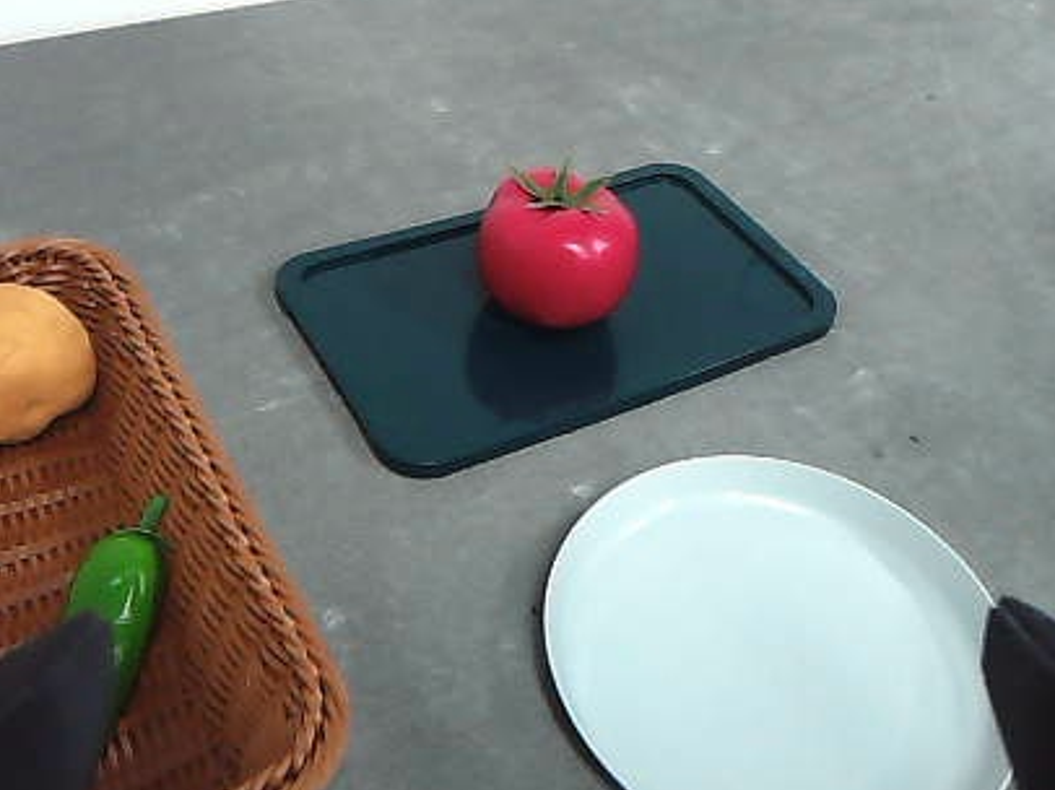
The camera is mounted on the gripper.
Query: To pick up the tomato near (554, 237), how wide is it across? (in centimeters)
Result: approx. 7.8 cm
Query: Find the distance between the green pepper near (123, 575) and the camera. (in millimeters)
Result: approx. 418 mm
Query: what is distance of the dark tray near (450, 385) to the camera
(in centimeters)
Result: approx. 56.2 cm
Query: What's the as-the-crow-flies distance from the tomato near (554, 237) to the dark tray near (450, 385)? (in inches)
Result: approx. 3.4 in
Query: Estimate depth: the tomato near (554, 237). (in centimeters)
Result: approx. 55.5 cm
